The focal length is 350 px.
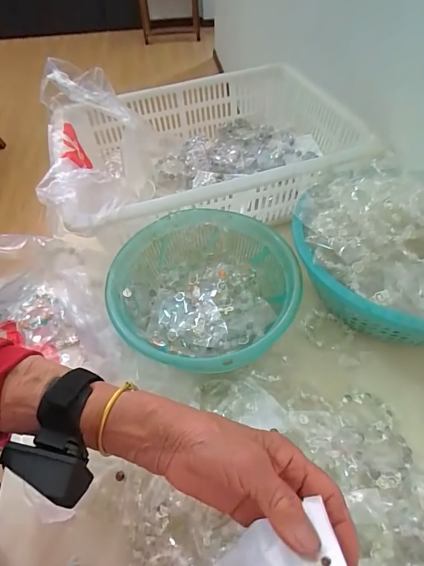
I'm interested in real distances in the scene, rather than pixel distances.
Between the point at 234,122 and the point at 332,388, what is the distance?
0.563m

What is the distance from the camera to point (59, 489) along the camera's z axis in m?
0.251

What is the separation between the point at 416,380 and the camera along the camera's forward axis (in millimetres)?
434

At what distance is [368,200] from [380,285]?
0.346 feet

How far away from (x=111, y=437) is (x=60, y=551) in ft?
0.600

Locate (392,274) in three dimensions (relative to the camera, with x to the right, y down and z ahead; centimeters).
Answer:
(20.2, -1.0, 39.2)

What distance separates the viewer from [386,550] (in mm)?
300

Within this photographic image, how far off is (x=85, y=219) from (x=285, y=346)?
0.312m

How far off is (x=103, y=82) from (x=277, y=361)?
49.3 cm

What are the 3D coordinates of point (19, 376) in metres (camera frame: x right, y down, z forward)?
(-0.154, 0.074, 0.280)

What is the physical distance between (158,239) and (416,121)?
1.162 m

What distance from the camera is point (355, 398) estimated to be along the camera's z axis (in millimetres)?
416

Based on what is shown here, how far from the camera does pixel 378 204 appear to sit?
41.4cm

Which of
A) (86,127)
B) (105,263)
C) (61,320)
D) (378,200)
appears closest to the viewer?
(378,200)

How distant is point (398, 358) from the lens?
1.481ft

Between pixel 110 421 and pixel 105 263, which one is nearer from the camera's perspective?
pixel 110 421

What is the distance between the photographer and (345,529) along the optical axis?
8.84 inches

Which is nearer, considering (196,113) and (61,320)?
(61,320)

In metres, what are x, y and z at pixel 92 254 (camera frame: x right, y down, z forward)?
(-0.189, -0.045, 0.553)

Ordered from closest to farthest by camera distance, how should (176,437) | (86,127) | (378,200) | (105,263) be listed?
(176,437)
(378,200)
(105,263)
(86,127)

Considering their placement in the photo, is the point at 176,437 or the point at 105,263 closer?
the point at 176,437

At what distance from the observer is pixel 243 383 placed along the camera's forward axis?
1.373ft

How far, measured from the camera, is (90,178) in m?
0.457
